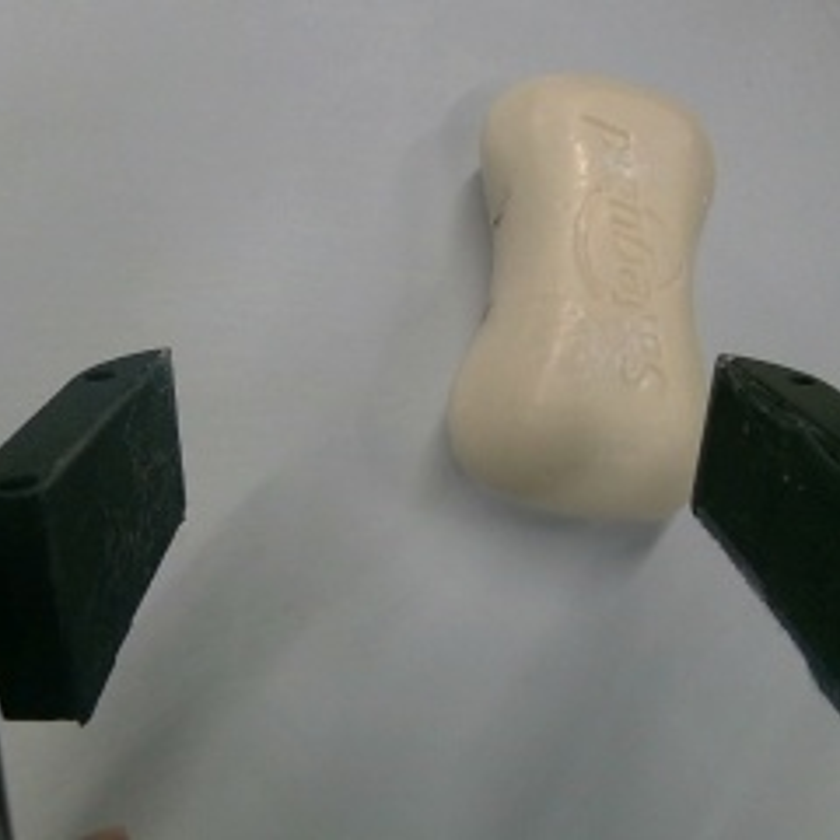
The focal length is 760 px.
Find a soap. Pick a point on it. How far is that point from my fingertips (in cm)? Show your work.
Where the fingertips would meet: at (425, 387), depth ≈ 10.8 cm
Soap: at (586, 292), depth ≈ 13.6 cm
Ahead = object depth - fingertip depth = 13.6 - 10.8 = 2.8 cm
Right of the fingertips ≈ 3.0 cm
Down from the fingertips ≈ -1.8 cm
Straight-line distance = √(ahead² + right² + down²) = √(2.8² + 3.0² + (-1.8)²) = 4.5 cm
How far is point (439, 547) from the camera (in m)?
0.152
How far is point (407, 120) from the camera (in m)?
0.177
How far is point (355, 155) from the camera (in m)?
0.173
